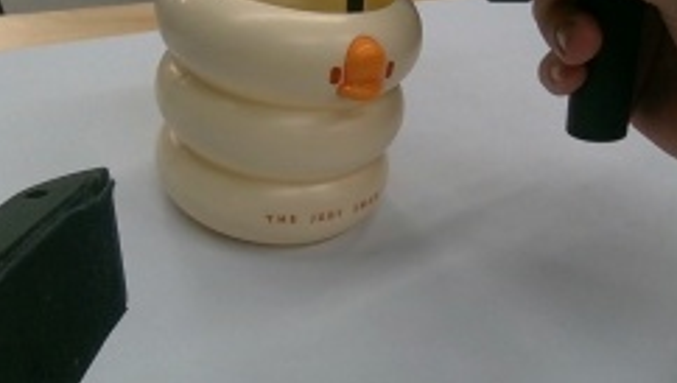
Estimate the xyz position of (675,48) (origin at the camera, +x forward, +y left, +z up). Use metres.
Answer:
(0.215, -0.123, 0.052)

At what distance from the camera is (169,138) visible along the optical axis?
0.837 ft

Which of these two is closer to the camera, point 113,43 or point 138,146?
point 138,146

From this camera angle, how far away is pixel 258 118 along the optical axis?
220 mm

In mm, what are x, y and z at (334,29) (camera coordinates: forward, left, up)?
(203, 1, 54)

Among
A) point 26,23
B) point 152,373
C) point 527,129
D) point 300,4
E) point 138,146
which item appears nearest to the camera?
point 152,373

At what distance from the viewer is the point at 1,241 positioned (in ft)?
0.24

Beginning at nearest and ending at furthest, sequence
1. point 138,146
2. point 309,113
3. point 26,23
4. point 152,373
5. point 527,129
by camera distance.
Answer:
point 152,373, point 309,113, point 138,146, point 527,129, point 26,23

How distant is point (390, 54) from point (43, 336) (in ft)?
0.53

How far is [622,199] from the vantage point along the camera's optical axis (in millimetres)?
331

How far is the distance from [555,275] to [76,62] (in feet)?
0.96

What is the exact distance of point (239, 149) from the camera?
22.6cm

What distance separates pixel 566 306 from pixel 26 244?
0.23 m

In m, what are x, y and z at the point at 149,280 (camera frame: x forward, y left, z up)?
(0.231, 0.071, -0.034)

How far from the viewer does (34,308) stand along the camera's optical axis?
73 millimetres

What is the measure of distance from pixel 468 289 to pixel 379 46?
110mm

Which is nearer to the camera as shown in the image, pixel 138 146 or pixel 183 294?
pixel 183 294

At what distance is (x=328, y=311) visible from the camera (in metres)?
0.23

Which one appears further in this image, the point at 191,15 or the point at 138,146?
the point at 138,146

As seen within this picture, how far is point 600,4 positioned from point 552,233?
0.12m

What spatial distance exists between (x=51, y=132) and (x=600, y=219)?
0.28 meters

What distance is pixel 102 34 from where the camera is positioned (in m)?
0.44

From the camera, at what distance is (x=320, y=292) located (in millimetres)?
240
